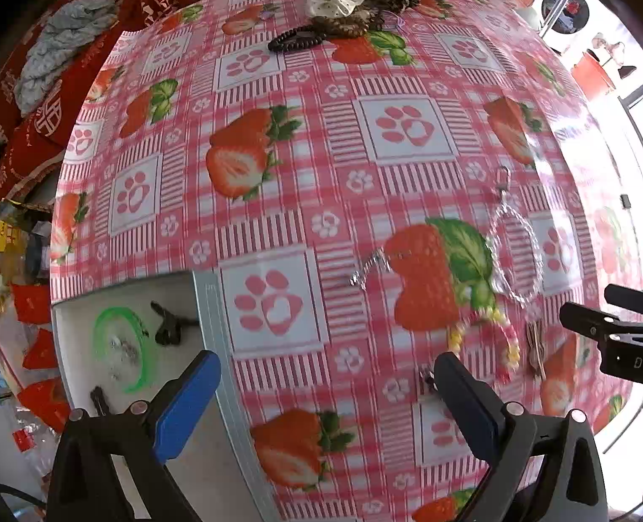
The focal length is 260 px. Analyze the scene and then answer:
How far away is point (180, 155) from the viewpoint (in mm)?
199

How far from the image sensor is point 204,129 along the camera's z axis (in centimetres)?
20.0

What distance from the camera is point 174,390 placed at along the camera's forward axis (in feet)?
0.239

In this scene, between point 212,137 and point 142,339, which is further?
point 212,137

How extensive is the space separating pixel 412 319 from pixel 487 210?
0.107m

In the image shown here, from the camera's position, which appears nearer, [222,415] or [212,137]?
[222,415]

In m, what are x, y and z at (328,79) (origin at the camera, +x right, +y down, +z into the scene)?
(0.006, -0.168, 0.197)

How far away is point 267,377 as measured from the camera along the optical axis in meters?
0.171

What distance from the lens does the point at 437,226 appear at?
0.174 metres

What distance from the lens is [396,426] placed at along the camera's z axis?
159 millimetres

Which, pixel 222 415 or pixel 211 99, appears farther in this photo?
pixel 211 99

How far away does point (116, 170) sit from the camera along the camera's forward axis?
207 millimetres

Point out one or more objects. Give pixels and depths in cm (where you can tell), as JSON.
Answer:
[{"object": "clear bead bracelet", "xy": [516, 251]}, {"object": "dark clip", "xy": [168, 326], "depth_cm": 16.1}, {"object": "pink checked tablecloth", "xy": [307, 192], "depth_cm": 18.4}, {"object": "tan hair clip", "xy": [534, 347], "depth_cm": 15.4}, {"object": "white tray", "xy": [74, 356]}, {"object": "green bangle", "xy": [121, 347]}]

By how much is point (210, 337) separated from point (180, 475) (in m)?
0.168

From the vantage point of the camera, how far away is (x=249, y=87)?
203mm

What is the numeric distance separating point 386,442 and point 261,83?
0.329m

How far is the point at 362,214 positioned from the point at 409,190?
0.041 metres

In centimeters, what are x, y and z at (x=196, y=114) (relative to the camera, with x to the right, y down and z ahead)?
(-12.2, -14.5, 20.4)
